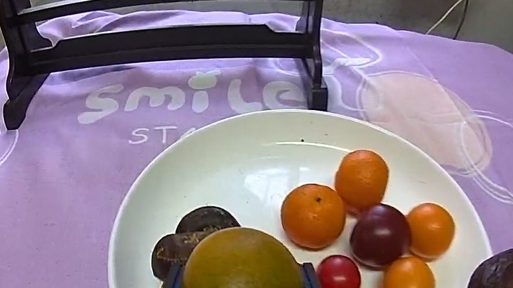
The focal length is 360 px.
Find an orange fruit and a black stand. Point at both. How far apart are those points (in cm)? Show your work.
Orange fruit: pixel (311, 208), depth ≈ 22.5 cm
Black stand: pixel (35, 57), depth ≈ 36.4 cm
Difference in the image plane ≈ 34.4 cm
Depth difference = 36.4 − 22.5 = 13.9 cm
Distance = √(difference in the image plane² + depth difference²) = √(34.4² + 13.9²) = 37.1 cm
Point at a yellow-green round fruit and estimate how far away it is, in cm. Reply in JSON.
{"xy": [240, 279], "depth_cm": 9.6}
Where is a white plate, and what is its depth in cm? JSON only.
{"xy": [240, 164], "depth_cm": 28.8}
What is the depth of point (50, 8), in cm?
32.2
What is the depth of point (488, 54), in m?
0.460
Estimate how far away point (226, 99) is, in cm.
35.9
